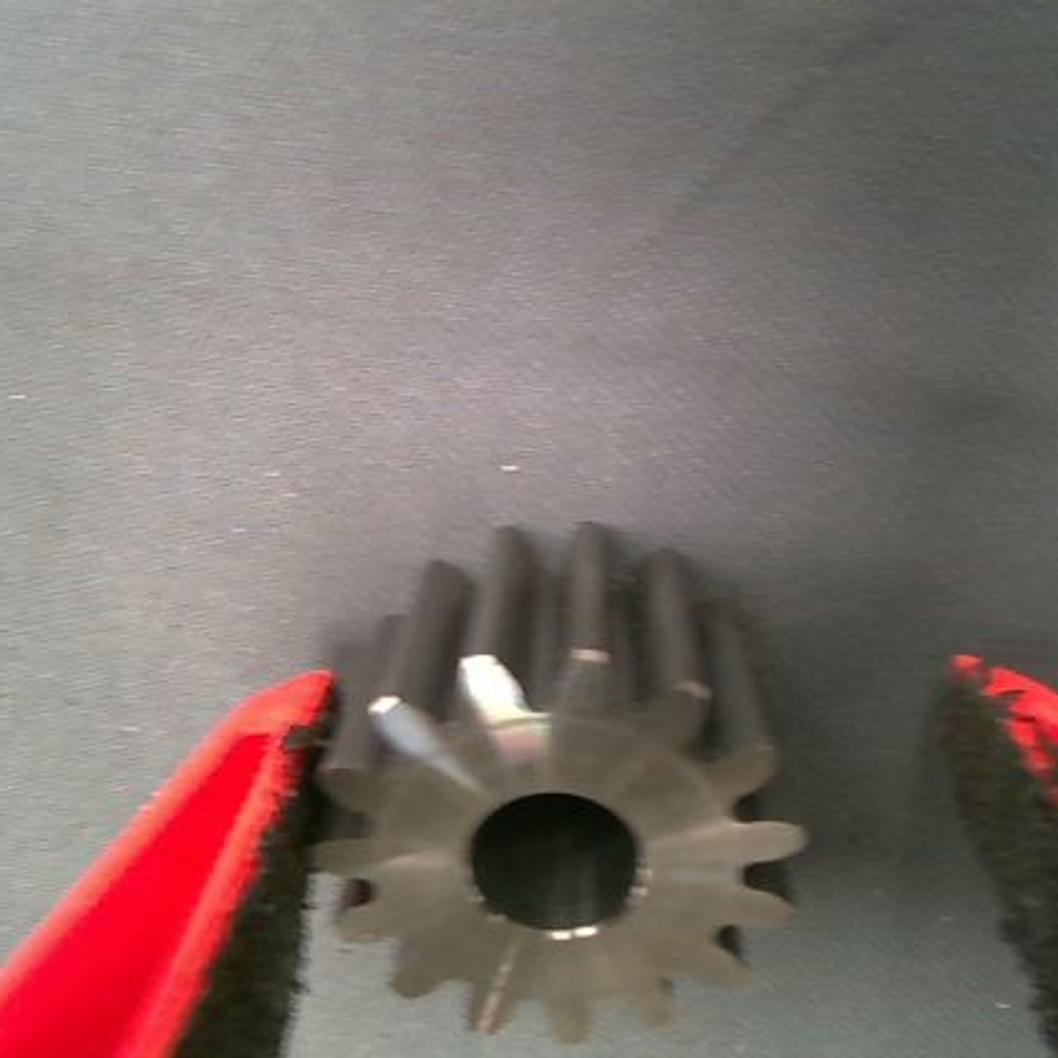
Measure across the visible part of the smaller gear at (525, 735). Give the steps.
Real size: about 3.8 cm
Edges: (481, 586), (605, 999)
Size in the image = sqrt((605 - 481)^2 + (999 - 586)^2) = 431 px
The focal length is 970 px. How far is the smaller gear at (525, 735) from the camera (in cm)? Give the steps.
Depth = focal length * real size / size in the image = 970 * 3.8 / 431 = 8.6 cm
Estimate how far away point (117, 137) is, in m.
0.088
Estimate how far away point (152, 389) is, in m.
0.095
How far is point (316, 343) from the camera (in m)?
0.093
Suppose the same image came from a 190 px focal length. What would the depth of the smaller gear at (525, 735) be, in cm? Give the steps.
Depth = focal length * real size / size in the image = 190 * 3.8 / 431 = 1.7 cm
